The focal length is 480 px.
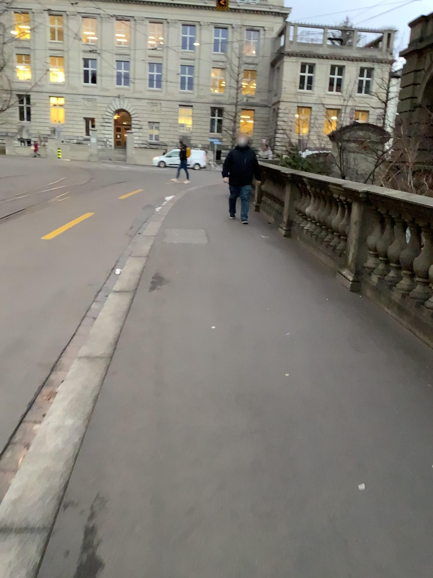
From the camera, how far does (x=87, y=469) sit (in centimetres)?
218

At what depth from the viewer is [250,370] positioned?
3152mm

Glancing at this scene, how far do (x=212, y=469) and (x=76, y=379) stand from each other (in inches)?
46.9

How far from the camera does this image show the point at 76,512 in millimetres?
1936

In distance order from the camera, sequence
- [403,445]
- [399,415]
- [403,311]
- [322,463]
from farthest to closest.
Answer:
1. [403,311]
2. [399,415]
3. [403,445]
4. [322,463]

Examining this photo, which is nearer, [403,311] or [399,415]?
[399,415]

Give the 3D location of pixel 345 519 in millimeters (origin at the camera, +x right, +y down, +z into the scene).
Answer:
(520, 950, 1917)

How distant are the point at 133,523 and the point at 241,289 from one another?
321 centimetres

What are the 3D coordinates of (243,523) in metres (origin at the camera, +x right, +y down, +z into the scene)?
(0.11, 0.95, 1.88)

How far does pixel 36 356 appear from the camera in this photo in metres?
3.48

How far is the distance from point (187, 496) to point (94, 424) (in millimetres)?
737

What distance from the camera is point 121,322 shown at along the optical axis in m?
3.96

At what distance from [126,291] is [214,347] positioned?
5.35ft

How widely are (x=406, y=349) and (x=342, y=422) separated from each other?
1228mm

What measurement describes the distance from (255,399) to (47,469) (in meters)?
1.19

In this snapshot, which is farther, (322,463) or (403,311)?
(403,311)

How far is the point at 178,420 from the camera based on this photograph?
258 centimetres

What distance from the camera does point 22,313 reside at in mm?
4324

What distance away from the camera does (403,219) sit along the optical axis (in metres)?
4.19

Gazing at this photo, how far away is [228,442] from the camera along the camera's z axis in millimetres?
2396

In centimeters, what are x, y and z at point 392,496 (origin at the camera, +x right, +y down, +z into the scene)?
(76, 92, 205)

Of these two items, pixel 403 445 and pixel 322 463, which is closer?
pixel 322 463

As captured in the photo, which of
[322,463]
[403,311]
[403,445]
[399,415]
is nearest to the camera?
[322,463]
